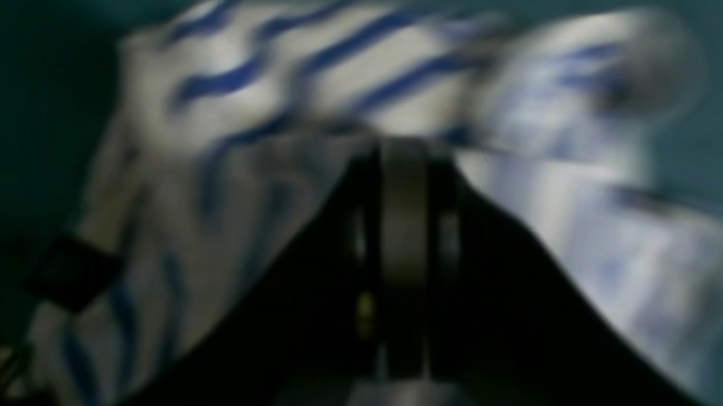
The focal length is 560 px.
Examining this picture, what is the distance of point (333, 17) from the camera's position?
7.16 inches

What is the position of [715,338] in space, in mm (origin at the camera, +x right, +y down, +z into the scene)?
(92, 35, 138)

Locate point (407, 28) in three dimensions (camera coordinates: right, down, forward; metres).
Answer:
(0.015, -0.053, 0.170)

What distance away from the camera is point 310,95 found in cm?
18.2

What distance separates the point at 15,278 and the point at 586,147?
0.24m

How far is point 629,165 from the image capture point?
0.475 ft

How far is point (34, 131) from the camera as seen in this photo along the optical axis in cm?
25.2

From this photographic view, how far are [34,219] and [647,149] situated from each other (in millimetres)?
242

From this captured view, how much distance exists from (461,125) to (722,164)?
6.9 cm

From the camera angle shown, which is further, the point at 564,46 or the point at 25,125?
the point at 25,125

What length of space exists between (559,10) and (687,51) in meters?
0.04

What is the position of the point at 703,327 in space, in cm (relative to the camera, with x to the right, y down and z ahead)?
(9.0, 3.3, 13.9)

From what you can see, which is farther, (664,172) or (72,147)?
(72,147)

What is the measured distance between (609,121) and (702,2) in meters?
0.04

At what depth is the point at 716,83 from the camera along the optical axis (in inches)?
5.33

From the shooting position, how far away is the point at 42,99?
250mm

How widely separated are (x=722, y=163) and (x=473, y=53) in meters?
0.07

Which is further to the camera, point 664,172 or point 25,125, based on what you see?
point 25,125

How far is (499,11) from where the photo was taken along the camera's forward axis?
16.0 cm

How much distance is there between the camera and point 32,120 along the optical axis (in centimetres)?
25.3

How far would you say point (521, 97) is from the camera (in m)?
0.15
